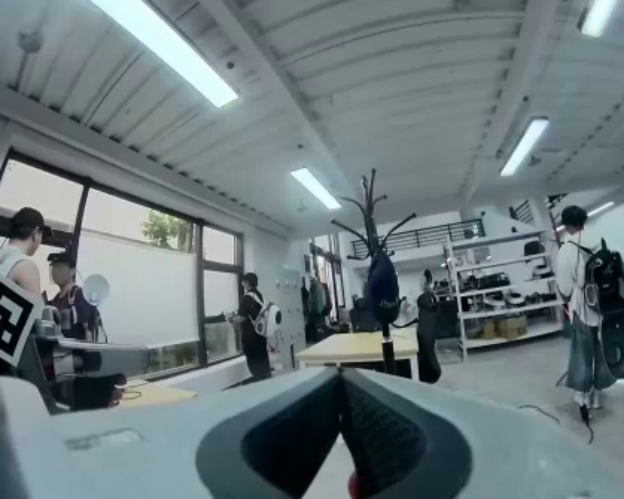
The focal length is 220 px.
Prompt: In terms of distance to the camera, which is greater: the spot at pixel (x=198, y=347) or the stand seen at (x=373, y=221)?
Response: spot at pixel (x=198, y=347)

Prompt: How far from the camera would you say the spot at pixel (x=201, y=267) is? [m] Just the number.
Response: 3.29

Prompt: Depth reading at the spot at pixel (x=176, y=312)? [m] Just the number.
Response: 2.84

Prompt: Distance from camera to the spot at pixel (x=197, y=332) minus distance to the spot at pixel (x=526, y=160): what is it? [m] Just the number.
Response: 0.99

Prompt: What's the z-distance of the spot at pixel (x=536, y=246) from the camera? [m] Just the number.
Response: 2.62

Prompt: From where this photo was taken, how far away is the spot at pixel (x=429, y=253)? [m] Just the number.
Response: 4.87

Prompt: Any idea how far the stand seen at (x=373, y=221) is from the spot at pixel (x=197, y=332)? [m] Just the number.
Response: 3.08

